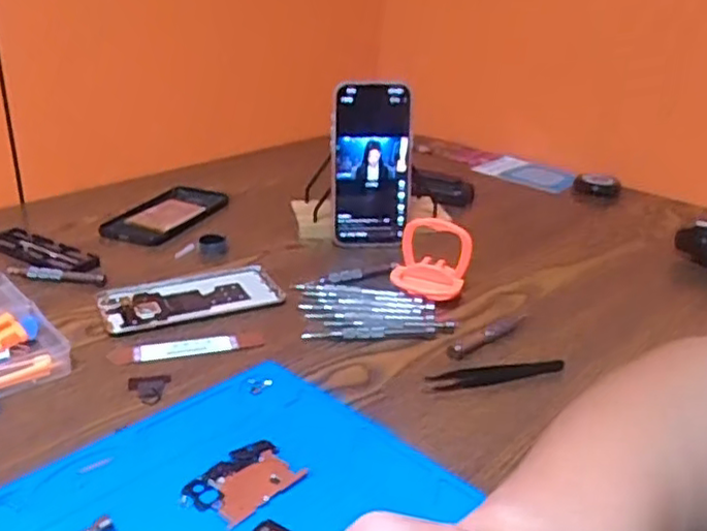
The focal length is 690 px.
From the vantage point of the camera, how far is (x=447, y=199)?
858 mm

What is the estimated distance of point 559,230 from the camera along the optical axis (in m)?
0.772

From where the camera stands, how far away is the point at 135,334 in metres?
0.548

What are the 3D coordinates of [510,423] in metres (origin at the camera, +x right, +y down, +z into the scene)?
(0.106, 0.107, 0.475)

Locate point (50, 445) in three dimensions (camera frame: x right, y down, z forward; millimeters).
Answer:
(-192, 114, 426)

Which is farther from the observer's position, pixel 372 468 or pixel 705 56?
pixel 705 56

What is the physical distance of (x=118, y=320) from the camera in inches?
22.01

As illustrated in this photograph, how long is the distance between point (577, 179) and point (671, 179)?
156 mm

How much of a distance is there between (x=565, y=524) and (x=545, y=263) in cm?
47.2

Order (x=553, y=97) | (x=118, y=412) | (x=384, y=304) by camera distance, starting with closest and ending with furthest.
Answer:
(x=118, y=412) < (x=384, y=304) < (x=553, y=97)

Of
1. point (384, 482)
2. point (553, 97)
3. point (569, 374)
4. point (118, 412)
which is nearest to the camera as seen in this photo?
point (384, 482)

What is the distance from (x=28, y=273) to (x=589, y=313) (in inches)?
20.14

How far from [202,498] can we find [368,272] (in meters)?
0.315

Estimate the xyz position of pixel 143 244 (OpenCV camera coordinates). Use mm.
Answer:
(-221, -22, 714)

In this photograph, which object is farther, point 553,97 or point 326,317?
point 553,97

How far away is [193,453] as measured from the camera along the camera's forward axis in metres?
0.417

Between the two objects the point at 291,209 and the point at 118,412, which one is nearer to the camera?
the point at 118,412

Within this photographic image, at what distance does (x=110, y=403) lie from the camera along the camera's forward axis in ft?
1.516

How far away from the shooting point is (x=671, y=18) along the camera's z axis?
63.2cm

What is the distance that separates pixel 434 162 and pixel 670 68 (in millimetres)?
388

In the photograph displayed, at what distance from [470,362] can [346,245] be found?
241mm

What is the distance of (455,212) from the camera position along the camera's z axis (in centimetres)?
84.2

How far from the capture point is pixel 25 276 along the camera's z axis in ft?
2.036
